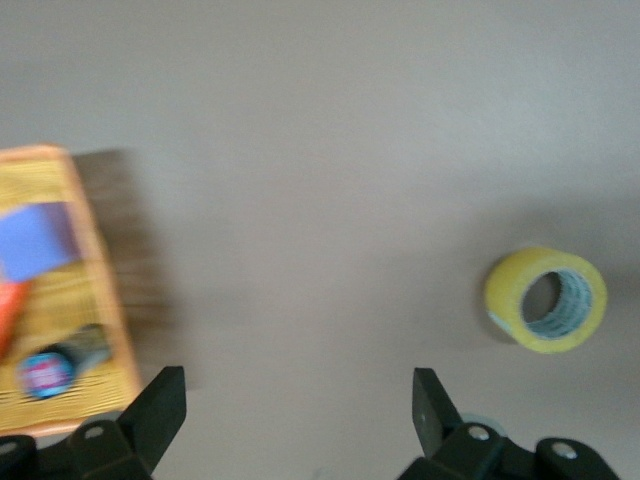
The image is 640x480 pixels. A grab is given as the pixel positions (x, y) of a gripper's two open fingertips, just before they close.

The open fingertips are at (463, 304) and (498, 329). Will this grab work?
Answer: No

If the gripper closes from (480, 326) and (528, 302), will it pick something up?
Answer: Yes

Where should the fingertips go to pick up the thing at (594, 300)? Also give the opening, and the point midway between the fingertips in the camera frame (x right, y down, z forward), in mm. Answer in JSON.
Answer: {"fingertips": [[549, 279], [569, 244]], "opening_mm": 42, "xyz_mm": [258, 19, 420]}

